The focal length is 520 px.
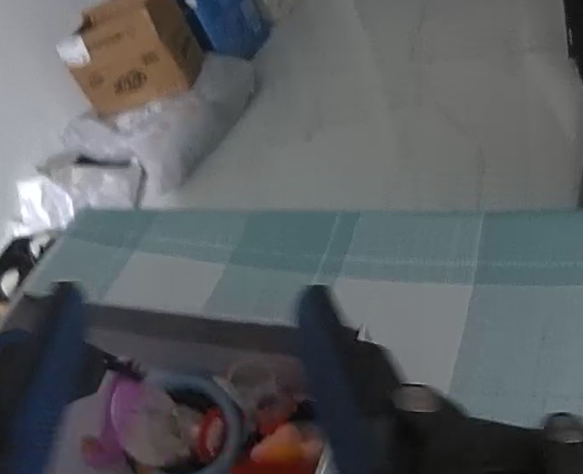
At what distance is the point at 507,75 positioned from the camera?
3.198ft

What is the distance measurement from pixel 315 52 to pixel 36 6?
0.72 meters

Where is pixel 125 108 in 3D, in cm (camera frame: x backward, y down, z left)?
(-114.1, -29.7, 38.1)

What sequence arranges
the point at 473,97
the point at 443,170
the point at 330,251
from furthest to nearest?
the point at 473,97 → the point at 443,170 → the point at 330,251

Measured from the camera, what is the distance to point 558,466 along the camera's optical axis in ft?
0.22

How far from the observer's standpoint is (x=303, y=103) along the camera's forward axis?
1.16m

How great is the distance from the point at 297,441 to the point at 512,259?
0.419 ft

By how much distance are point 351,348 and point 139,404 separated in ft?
0.50

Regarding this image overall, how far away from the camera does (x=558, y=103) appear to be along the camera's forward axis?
0.87 meters

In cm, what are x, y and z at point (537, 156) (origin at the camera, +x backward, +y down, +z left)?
(-81.4, -12.0, -42.4)

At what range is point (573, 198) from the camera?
73.3 cm

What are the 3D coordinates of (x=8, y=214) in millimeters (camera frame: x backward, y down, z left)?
(-1058, -38, 636)

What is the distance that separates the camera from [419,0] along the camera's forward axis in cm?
129.9

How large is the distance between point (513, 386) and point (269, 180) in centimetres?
85.6

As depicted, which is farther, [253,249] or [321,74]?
[321,74]

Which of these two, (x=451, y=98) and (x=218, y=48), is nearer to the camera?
(x=451, y=98)

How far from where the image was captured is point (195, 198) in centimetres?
106.2

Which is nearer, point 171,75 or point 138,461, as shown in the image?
point 138,461

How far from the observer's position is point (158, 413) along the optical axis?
0.22m

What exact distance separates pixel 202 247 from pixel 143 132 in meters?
0.84

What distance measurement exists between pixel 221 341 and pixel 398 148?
813 millimetres

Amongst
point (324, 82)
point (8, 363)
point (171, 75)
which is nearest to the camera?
point (8, 363)

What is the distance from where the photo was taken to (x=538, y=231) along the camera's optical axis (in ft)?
0.78
